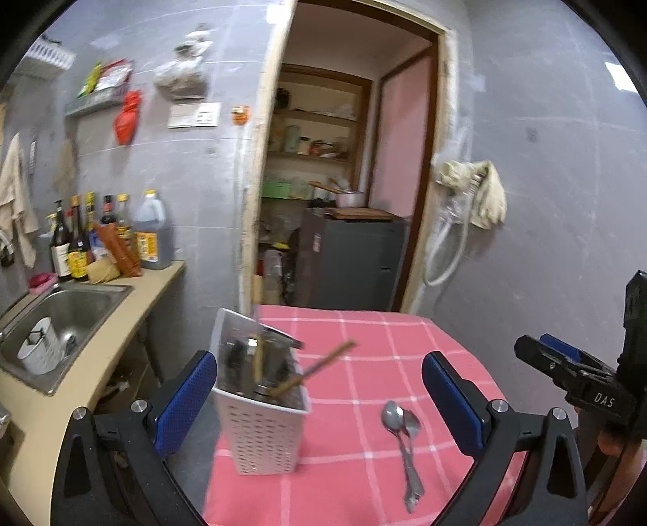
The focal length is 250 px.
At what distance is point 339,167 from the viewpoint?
2.044m

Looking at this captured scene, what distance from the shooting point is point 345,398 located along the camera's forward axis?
1.198 ft

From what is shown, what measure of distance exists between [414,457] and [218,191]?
0.844 meters

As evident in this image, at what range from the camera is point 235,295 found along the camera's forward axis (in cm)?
88.1

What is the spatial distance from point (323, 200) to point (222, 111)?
1.413 metres

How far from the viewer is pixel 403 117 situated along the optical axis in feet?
4.383

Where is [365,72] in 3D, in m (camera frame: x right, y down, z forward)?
(0.404, -1.838, 1.576)

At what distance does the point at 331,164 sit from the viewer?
202.3 cm

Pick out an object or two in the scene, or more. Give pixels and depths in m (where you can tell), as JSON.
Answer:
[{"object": "white perforated utensil holder", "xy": [258, 425], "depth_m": 0.176}, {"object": "steel sink", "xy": [61, 316]}, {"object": "grey cabinet", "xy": [347, 263], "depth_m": 1.339}, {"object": "pink checked table", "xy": [363, 351], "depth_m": 0.476}]

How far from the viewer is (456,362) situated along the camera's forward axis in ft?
1.470

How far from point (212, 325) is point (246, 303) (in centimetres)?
16.9

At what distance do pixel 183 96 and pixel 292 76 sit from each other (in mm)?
1564

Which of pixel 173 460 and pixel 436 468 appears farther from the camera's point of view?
pixel 173 460

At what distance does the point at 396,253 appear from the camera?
139.8 cm

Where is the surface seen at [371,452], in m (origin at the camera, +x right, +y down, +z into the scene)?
(0.068, 0.224, 0.268)

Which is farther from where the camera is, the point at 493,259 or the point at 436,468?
the point at 493,259

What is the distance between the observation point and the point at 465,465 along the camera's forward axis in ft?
0.769

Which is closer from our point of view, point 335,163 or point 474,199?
point 474,199
